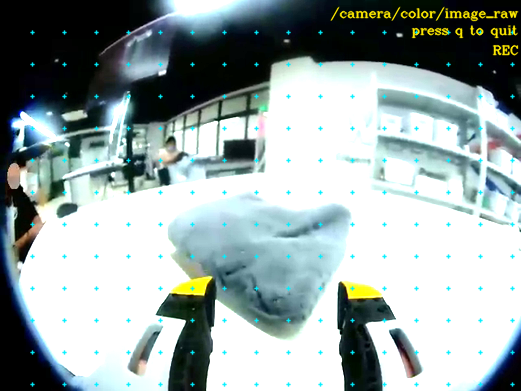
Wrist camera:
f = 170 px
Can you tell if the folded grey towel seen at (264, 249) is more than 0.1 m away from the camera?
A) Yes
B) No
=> A
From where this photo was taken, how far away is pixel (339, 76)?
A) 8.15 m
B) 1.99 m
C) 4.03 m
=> B
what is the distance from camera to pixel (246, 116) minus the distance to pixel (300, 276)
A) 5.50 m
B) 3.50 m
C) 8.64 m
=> B
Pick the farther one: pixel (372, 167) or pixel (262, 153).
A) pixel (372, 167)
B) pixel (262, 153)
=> B
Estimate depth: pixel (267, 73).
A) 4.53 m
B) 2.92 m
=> B
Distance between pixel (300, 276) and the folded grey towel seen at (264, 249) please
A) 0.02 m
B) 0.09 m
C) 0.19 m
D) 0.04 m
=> D
